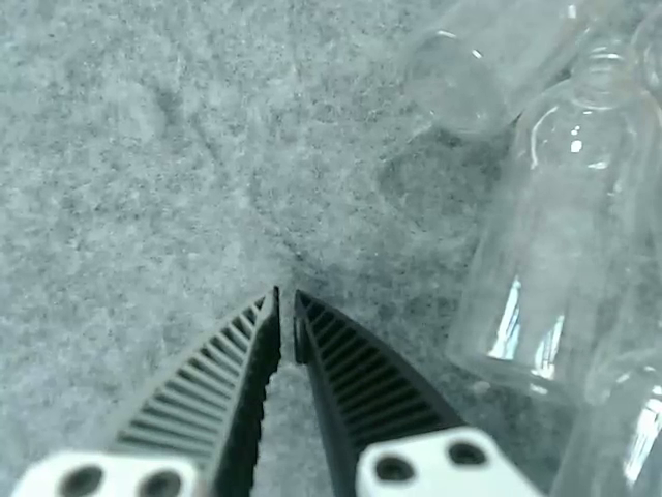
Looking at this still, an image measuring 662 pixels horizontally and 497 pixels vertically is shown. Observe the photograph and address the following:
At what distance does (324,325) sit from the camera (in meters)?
0.118

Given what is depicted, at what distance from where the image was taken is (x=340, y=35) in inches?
6.40

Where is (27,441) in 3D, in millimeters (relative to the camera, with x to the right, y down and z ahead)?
(-91, 56, 139)

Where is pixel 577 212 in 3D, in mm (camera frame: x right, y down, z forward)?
(78, -13, 148)

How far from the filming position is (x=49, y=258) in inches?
5.91

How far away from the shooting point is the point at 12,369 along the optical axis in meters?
0.144

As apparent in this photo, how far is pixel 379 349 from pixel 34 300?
0.369 feet

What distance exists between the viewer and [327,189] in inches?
5.95

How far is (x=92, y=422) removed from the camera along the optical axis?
13.9 cm

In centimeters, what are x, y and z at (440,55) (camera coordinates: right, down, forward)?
(3.7, -6.8, 16.0)

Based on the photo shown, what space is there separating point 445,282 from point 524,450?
5.3 centimetres

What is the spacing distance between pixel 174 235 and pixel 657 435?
15.7 cm

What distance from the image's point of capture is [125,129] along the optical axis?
0.518ft

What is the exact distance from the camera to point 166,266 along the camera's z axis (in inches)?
5.83

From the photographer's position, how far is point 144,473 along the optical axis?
2.72 inches

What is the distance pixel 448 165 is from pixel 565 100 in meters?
0.045

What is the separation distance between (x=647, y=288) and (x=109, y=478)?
151 millimetres

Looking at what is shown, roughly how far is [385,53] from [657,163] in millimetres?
96
